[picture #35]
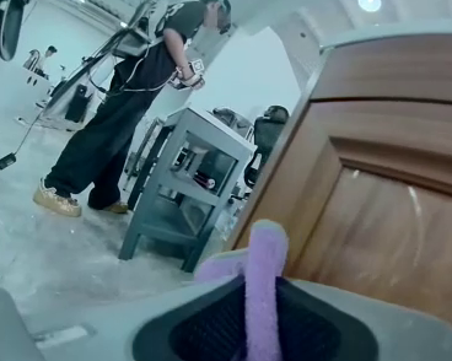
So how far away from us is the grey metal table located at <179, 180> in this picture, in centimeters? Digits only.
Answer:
87.3
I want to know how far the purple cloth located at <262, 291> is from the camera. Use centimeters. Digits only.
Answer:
8.5
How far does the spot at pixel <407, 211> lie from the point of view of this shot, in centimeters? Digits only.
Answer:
6.7
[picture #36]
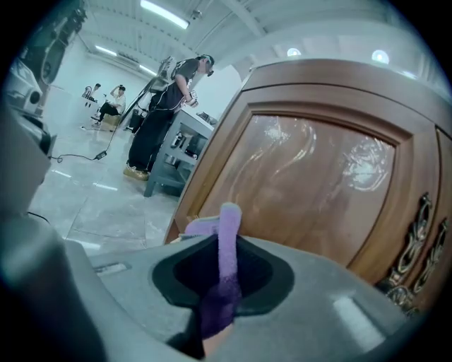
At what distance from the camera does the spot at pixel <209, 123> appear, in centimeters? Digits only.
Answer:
219.6
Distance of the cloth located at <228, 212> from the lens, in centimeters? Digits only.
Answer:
10.3
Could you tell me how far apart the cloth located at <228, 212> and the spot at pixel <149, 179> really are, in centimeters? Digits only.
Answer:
91.9
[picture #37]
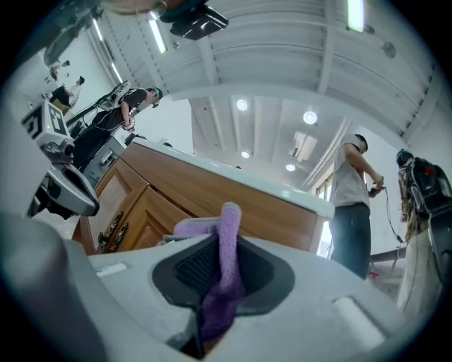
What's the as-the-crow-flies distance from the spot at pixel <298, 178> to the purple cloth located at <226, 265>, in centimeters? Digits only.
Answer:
746.3
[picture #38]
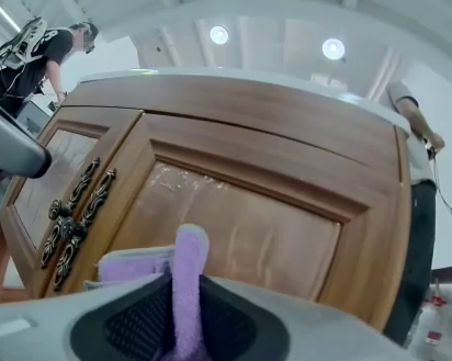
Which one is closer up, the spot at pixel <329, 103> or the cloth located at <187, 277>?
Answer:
cloth located at <187, 277>
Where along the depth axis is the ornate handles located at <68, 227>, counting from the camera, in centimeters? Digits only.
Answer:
10.2
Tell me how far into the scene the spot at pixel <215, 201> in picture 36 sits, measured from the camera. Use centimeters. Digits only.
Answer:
14.8
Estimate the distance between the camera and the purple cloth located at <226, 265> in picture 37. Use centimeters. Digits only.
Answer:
7.8
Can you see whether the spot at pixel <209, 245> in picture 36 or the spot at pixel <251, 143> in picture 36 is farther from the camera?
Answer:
spot at pixel <251, 143> in picture 36
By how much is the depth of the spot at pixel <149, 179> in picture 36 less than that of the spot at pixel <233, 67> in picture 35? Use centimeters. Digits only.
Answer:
216.2
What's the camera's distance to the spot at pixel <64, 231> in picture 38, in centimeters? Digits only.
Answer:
10.0
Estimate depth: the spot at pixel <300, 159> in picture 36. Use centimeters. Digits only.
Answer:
8.8
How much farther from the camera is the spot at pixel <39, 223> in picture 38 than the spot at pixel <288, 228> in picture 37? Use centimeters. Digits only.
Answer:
2.0
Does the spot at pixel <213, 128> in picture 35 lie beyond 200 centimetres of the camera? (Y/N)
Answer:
N
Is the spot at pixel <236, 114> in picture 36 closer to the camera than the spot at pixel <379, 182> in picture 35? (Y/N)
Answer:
N
